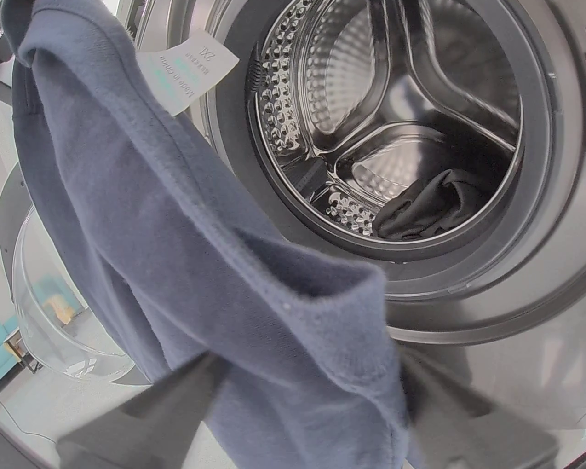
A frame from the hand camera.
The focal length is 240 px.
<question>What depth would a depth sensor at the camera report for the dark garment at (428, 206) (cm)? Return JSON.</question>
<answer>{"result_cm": 23.5}</answer>
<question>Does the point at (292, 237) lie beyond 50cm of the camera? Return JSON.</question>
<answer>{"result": false}</answer>
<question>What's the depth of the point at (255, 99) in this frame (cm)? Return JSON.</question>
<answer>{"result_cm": 27.5}</answer>
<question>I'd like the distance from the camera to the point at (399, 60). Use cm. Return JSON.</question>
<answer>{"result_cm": 31.0}</answer>
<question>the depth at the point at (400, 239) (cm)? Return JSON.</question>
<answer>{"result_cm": 27.8}</answer>
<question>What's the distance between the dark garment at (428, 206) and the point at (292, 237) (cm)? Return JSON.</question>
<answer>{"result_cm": 16.7}</answer>
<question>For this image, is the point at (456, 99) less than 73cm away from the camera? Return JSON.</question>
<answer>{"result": true}</answer>
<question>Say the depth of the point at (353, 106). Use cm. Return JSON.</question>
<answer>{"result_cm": 42.0}</answer>
